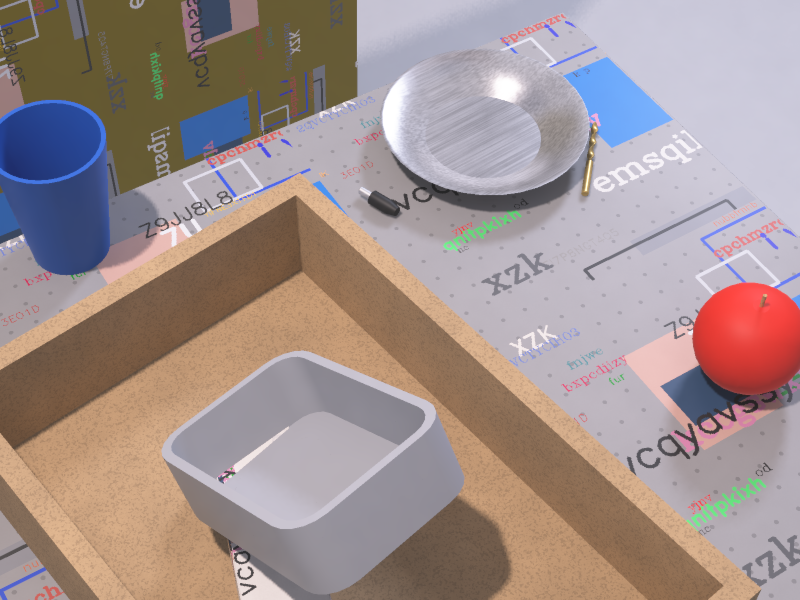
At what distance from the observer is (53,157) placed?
0.93 meters

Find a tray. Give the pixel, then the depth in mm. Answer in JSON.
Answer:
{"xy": [316, 468], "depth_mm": 774}

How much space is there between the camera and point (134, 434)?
85.8cm

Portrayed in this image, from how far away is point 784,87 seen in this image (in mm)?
2122

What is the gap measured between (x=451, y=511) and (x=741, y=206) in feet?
1.06

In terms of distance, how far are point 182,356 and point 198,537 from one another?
131mm

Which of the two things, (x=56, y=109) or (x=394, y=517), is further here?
(x=56, y=109)

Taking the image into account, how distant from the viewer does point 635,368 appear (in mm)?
900

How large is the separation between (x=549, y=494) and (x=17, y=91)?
726 mm

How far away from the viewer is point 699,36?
2191mm

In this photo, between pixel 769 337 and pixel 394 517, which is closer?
pixel 394 517

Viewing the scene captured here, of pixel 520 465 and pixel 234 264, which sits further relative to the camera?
pixel 234 264

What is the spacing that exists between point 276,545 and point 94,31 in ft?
2.49

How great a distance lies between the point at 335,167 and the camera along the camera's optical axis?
3.301ft

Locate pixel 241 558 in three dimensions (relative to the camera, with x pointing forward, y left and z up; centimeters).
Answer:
(76.5, 8.6, -14.0)

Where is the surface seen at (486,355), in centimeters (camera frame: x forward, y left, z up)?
(81.1, -4.9, -3.2)

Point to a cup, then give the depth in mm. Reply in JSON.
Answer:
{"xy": [64, 204], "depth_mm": 876}

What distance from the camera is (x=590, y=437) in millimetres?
777

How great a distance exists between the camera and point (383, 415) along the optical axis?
75.6cm
